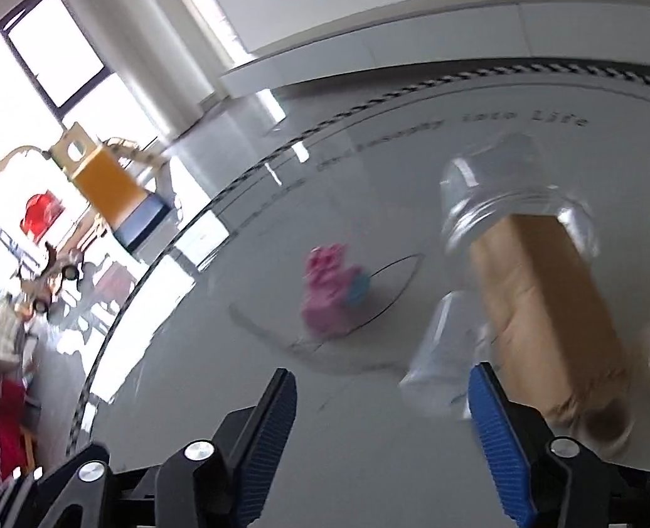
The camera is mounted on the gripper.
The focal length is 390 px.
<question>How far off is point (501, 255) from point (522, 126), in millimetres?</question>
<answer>~220 millimetres</answer>
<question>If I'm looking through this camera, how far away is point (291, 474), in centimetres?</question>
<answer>~20.3 centimetres</answer>
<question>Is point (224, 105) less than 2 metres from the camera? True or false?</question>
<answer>False</answer>
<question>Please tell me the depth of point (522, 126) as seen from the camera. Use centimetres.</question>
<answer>~31.6 centimetres</answer>
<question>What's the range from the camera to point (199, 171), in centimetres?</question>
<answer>~217.6 centimetres</answer>
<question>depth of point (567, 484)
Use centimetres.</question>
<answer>~5.4 centimetres</answer>
